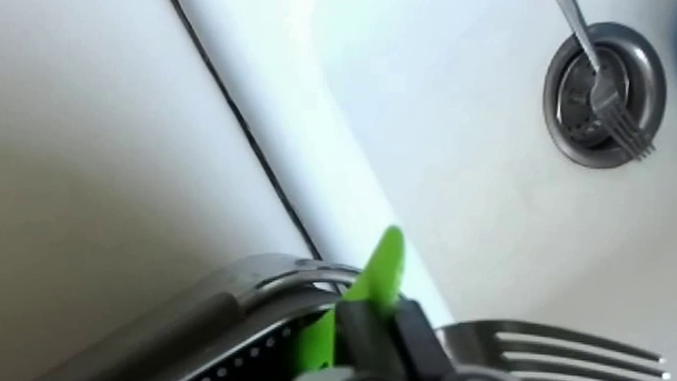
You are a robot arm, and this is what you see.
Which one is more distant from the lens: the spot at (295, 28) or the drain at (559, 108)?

The drain at (559, 108), by depth.

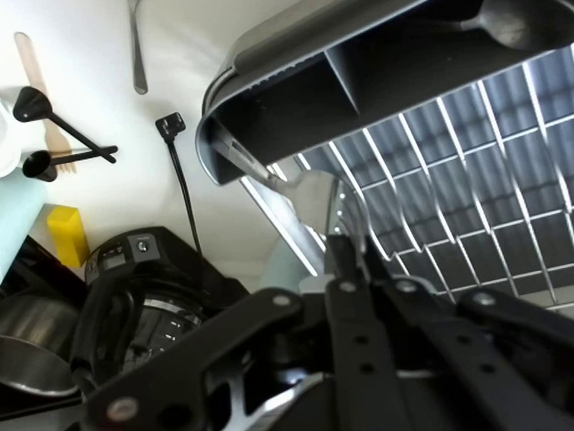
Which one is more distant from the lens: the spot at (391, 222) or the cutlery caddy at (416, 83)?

The spot at (391, 222), by depth.

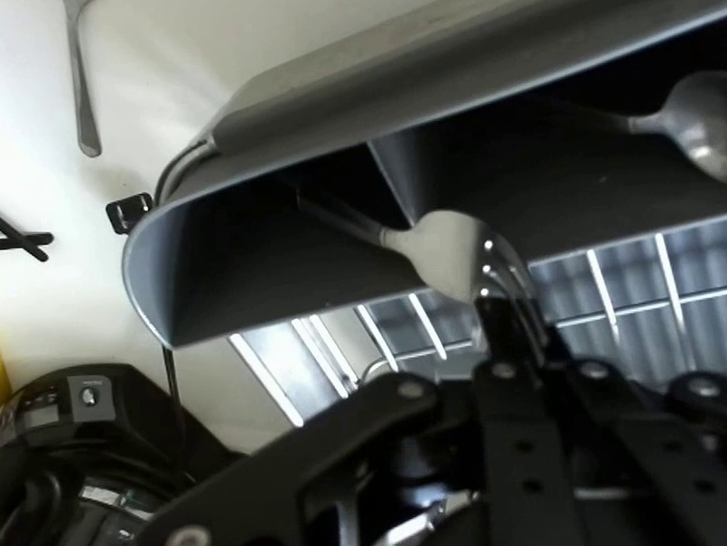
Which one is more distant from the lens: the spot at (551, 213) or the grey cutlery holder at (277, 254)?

The grey cutlery holder at (277, 254), by depth.

